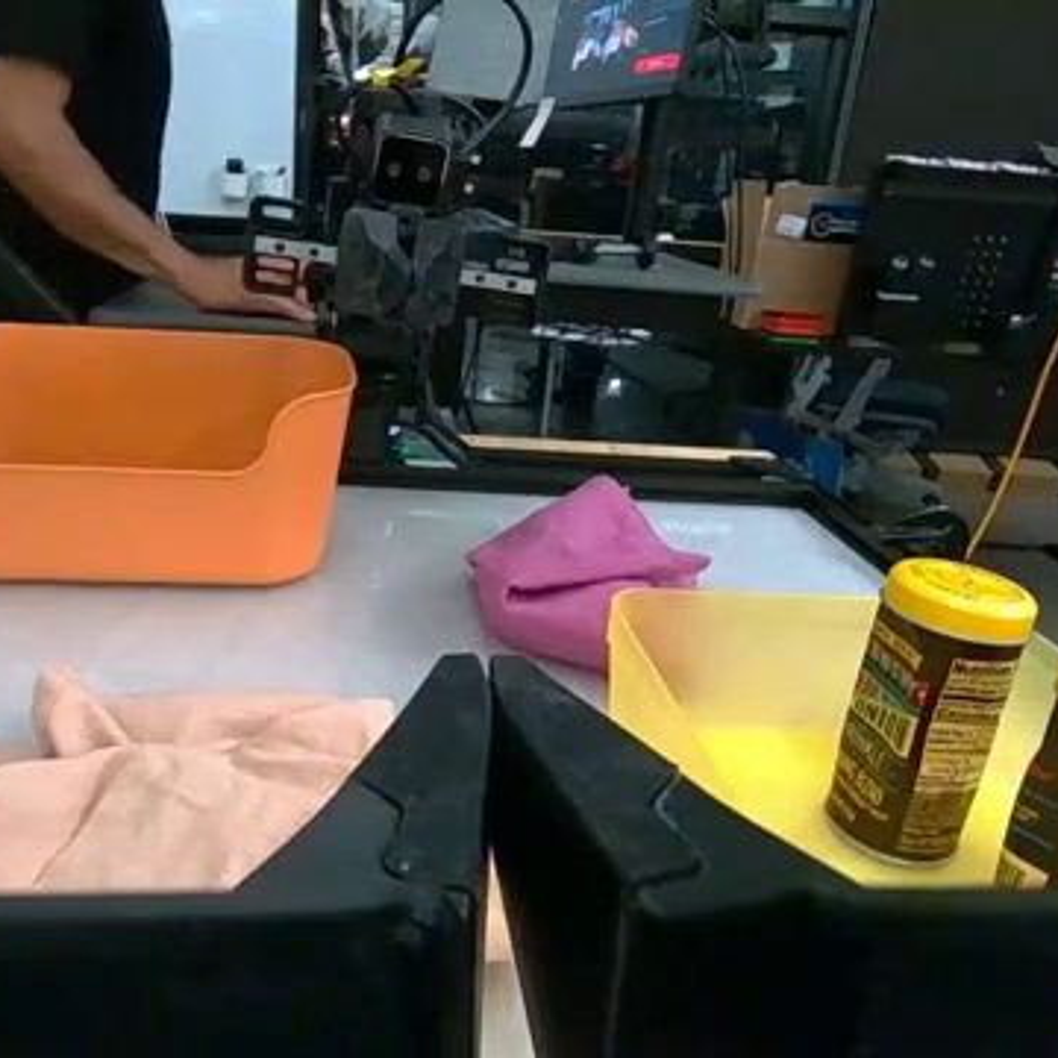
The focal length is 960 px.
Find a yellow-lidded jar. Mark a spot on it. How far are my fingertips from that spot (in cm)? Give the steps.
Where the fingertips would meet: at (495, 693), depth ~ 10.9 cm
Yellow-lidded jar: at (956, 615), depth ~ 32.6 cm
Ahead = object depth - fingertip depth = 32.6 - 10.9 = 21.7 cm
Right of the fingertips ~ 18.0 cm
Down from the fingertips ~ 1.1 cm
Distance = sqrt(ahead**2 + right**2 + down**2) = sqrt(21.7**2 + 18.0**2 + 1.1**2) = 28.2 cm
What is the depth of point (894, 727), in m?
0.351
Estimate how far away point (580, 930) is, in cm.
6.8
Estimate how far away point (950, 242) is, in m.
2.134
